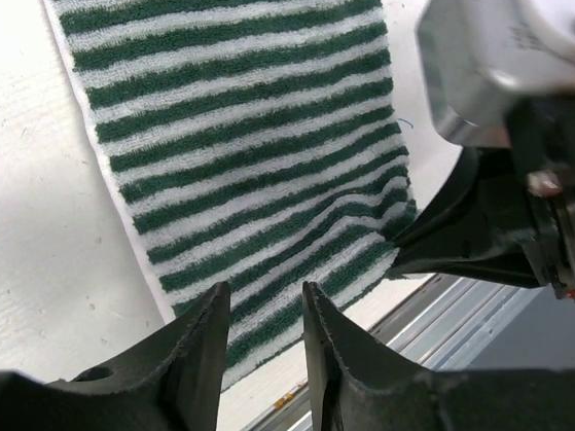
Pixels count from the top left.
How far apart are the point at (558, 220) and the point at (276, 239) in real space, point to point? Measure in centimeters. approximately 15.0 centimeters
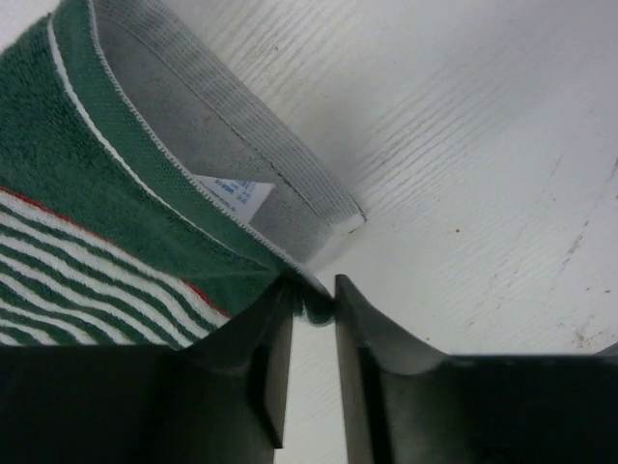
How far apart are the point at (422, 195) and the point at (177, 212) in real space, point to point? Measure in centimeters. approximately 11.7 centimeters
